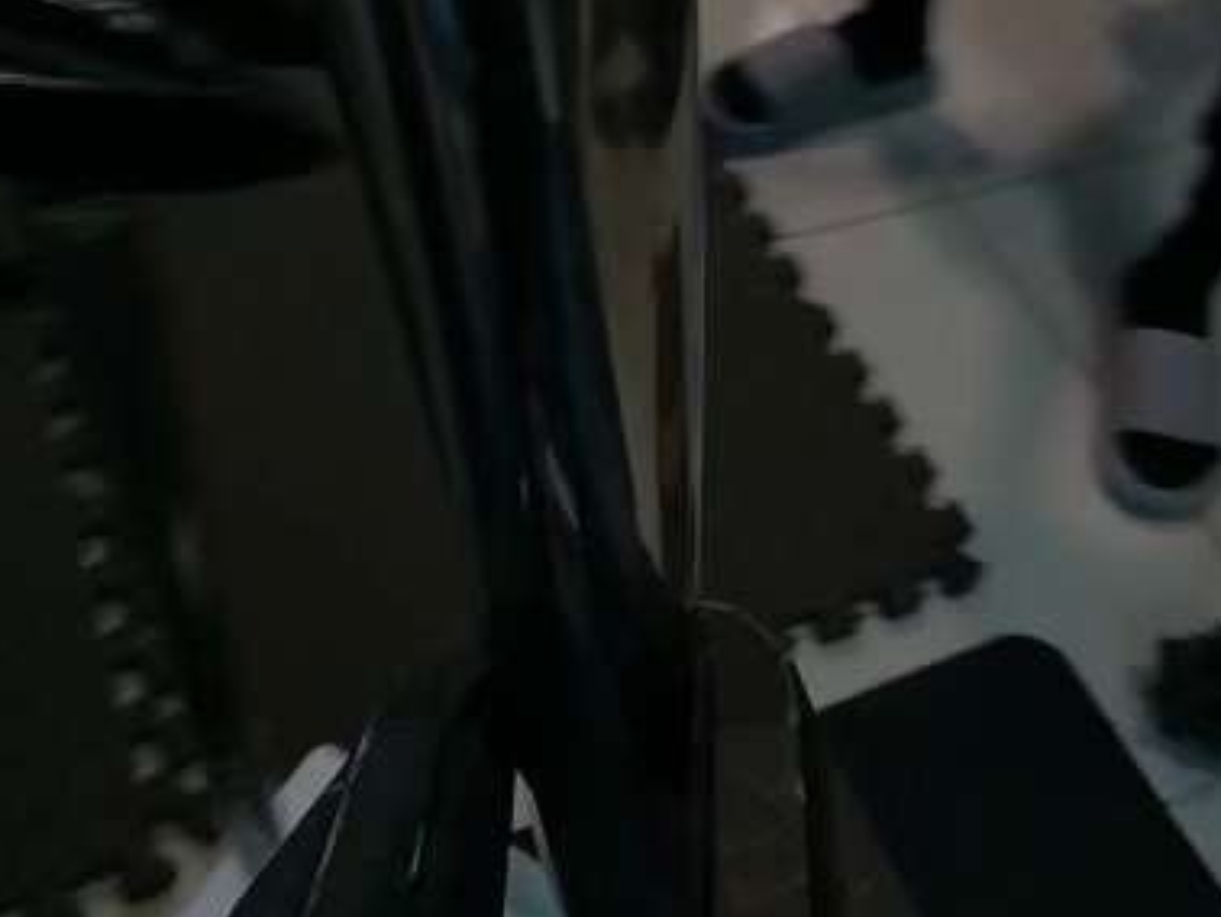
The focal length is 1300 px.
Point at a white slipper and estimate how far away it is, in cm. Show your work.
Location: (805, 75)
Opposite edges: (796, 29), (829, 130)
Span in the image = √((829 - 796)² + (130 - 29)²) = 106 px
Physical span ≈ 8.8 cm
Distance = focal length × physical span / span in the image = 1300 × 8.8 / 106 = 107.9 cm
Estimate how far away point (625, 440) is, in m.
0.08
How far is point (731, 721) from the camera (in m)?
0.08
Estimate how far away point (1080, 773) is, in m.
0.80
